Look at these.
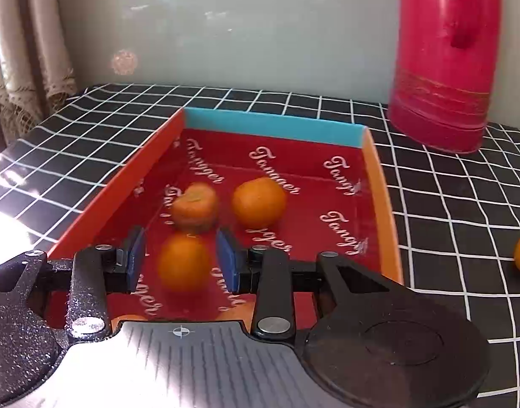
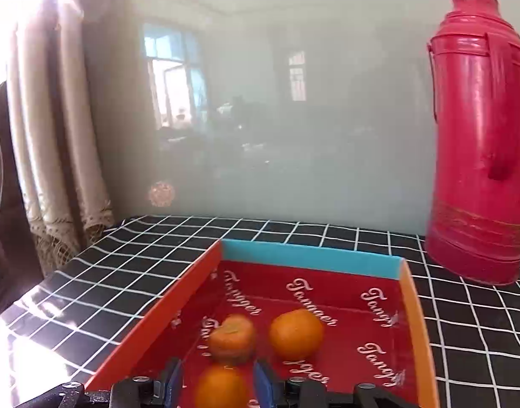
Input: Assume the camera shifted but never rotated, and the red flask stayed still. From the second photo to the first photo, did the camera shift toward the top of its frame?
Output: no
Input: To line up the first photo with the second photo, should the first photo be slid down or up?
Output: down
